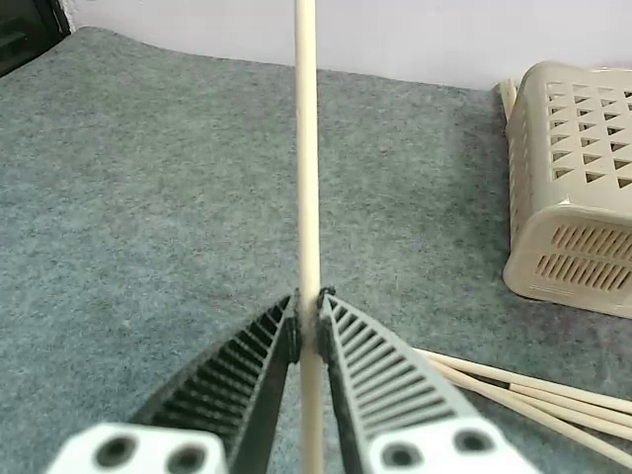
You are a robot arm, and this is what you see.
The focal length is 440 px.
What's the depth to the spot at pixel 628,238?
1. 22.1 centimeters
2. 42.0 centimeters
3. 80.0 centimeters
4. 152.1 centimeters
1. 22.1 centimeters
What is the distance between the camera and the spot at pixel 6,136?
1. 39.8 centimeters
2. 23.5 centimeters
1. 39.8 centimeters
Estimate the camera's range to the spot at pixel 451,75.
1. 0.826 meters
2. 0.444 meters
2. 0.444 meters
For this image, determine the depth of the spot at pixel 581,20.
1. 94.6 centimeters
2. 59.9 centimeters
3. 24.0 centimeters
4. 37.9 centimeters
4. 37.9 centimeters
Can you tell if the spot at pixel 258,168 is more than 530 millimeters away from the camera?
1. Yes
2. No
2. No
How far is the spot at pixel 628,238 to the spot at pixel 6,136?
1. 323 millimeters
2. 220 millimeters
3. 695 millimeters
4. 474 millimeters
4. 474 millimeters
